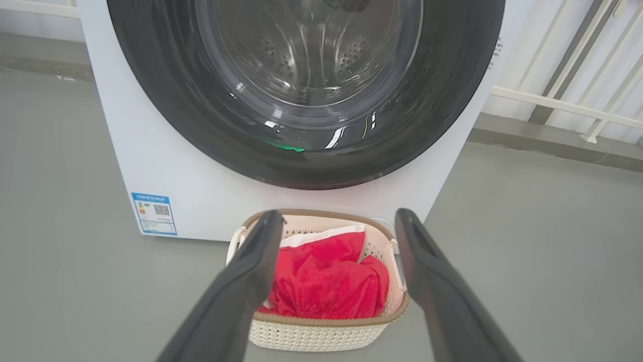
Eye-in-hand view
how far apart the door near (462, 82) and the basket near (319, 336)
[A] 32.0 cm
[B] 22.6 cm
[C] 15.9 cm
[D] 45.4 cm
D
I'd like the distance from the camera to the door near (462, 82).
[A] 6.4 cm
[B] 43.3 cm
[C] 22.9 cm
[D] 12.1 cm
B
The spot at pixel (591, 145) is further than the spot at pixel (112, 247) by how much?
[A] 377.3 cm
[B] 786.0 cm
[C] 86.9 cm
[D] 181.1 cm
C
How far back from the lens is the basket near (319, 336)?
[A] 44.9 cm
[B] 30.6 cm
A
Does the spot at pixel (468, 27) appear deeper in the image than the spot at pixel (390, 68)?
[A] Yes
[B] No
B
